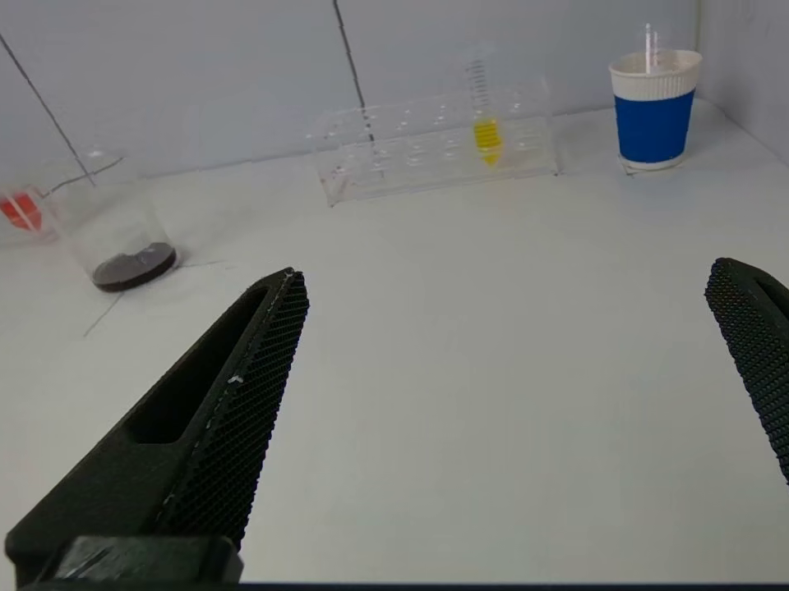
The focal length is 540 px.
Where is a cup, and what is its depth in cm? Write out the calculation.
Pixel: (653, 93)
Edge pixels: (654, 54), (667, 166)
Apparent span = √((667 - 654)² + (166 - 54)²) = 113 px
Physical span ≈ 10.2 cm
Depth = focal length · physical span / apparent span = 540 · 10.2 / 113 = 48.7 cm
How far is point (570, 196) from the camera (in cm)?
48.4
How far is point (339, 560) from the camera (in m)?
0.239
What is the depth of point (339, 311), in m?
0.397
